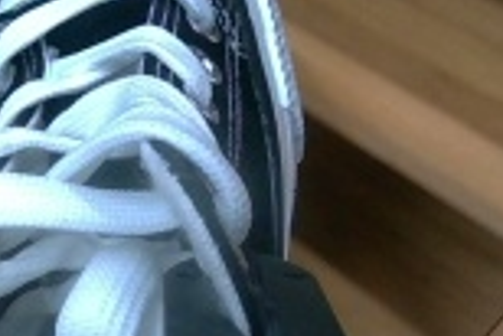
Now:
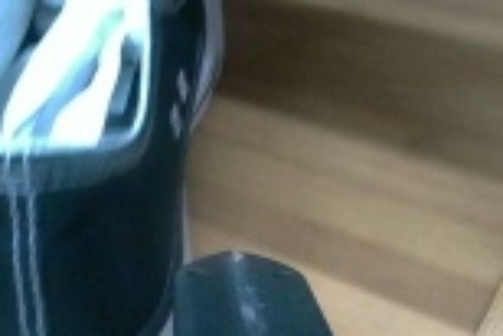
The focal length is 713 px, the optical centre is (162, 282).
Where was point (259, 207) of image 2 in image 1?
[394, 48]
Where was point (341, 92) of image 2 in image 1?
out of view
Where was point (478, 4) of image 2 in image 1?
out of view
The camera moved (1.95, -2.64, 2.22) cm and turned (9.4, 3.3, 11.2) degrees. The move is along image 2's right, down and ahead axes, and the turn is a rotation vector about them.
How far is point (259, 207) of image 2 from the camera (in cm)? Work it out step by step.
Same point in image 1: (394, 48)
Lens distortion: small
Without the rotation = (394, 48) rotated by (-9.4, -3.3, -11.2) degrees = (305, 140)
Shift in y = 140 − 207 = -67 px
Pixels from centre = 140 − 282 = -142 px
Depth = (focal length × move down − pixels from centre × move ahead) / shift = (713 × (-2.64) − (-142) × 2.22) / (-67) = (-1882.32 − (-315.24)) / (-67) = -1567.08 / (-67) = 23.4 cm
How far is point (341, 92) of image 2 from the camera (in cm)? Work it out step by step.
Same point in image 1: out of view, so can't triangulate
Estimated depth ≈ 26.4 cm
